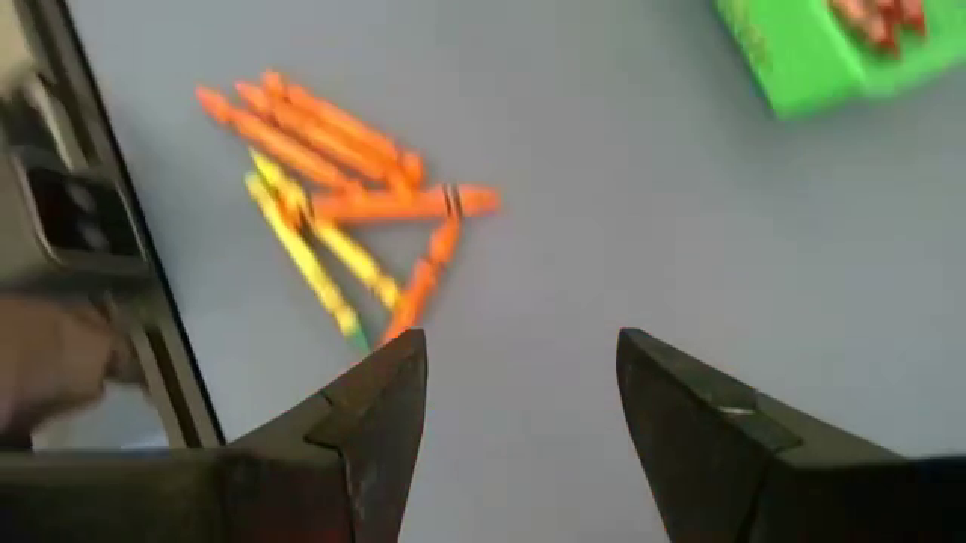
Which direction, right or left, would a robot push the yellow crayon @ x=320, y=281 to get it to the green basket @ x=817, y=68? right
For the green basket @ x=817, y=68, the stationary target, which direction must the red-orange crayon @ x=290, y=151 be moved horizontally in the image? right
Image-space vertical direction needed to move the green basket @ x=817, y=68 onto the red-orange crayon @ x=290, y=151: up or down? down
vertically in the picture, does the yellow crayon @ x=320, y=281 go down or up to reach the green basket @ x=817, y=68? up
